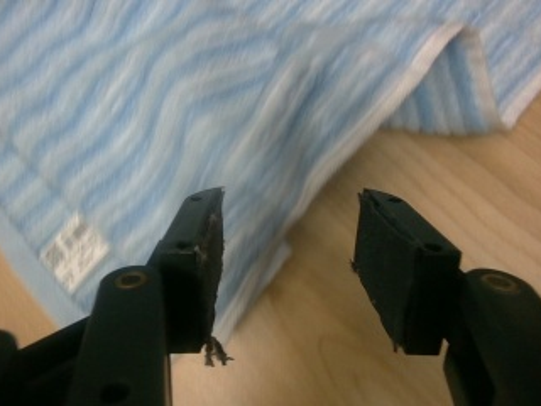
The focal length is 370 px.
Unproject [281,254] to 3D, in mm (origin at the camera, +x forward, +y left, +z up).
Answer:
(172, -5, -24)

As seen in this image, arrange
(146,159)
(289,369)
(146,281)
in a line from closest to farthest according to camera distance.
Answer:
(146,281) < (289,369) < (146,159)

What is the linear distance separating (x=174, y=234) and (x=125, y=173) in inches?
4.53

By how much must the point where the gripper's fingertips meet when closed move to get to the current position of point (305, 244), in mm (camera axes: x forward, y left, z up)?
(61, -12, -13)

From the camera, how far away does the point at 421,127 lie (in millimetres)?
185

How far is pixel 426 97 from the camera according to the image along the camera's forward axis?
18.8 centimetres

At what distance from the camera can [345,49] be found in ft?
0.589

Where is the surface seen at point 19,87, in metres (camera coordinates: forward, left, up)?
(0.193, 0.137, 0.063)

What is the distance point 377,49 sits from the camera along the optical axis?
17.7cm

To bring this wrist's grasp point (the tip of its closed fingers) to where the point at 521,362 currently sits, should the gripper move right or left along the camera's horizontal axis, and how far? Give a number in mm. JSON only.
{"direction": "right", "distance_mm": 31}

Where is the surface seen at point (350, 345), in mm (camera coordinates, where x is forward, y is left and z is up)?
(164, -35, -63)

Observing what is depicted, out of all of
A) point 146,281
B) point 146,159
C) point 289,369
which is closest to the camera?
point 146,281

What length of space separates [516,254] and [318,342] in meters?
0.099

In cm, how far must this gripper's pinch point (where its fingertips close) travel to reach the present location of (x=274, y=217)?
5.9

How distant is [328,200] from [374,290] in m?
0.088

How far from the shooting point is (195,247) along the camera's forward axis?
76mm

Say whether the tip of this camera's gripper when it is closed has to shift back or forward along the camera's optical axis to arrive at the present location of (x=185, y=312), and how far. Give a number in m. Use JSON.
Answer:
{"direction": "back", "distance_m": 0.035}

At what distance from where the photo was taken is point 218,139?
0.607 feet

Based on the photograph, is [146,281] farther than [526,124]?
No

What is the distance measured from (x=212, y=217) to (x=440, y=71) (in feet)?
0.518

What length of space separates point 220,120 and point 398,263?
131 mm

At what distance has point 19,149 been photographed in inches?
7.29

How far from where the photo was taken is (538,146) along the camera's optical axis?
0.182m

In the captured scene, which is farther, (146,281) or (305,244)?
(305,244)

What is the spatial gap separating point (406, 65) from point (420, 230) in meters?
0.119

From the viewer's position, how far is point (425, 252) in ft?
0.240
